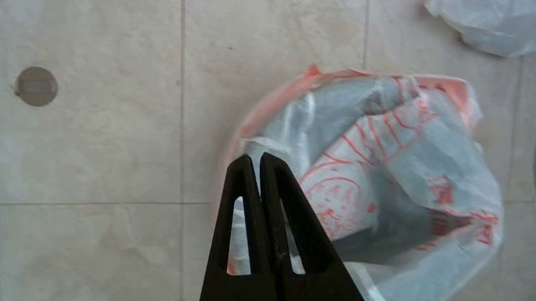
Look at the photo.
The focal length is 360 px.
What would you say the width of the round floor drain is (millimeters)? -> About 63 millimetres
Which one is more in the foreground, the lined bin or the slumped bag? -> The lined bin
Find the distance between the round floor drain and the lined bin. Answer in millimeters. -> About 523 millimetres
